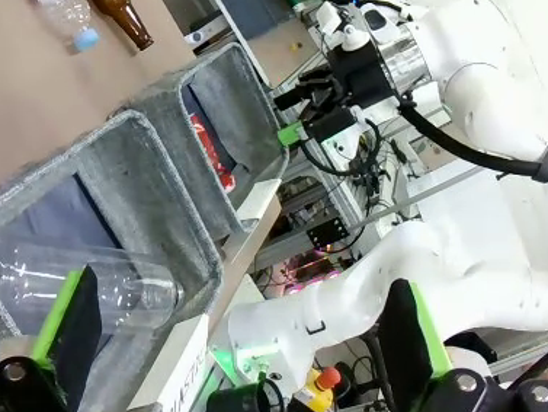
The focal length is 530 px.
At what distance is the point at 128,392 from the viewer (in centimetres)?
47.4

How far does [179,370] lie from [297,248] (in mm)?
1726

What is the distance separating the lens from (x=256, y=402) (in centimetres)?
82.2

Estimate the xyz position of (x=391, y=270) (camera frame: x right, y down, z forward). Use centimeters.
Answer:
(19.2, 10.5, 84.2)

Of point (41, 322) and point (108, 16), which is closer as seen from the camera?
point (41, 322)

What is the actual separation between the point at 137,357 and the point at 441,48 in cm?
51.5

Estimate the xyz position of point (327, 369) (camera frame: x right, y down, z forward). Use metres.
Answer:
(0.114, 0.329, 1.035)

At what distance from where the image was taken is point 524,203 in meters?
4.16

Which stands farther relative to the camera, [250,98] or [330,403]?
[330,403]

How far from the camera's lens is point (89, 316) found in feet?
0.42

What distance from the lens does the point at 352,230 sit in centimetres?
209.4

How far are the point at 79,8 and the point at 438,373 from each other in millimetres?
644

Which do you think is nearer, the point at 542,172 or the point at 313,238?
the point at 542,172

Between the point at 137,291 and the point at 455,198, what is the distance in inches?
67.69

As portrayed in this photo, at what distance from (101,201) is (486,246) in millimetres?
1848

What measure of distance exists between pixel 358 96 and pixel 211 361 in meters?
0.49

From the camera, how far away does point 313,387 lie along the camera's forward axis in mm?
1013

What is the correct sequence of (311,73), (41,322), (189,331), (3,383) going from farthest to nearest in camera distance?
1. (311,73)
2. (189,331)
3. (41,322)
4. (3,383)

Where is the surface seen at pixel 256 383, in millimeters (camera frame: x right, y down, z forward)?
(-24, 296, 847)

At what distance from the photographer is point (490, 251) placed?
206.1cm

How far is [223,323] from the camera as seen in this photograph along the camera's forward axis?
92.2 centimetres

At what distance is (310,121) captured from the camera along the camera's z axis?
2.316 ft

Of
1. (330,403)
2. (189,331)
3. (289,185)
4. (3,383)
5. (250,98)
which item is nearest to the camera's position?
(3,383)
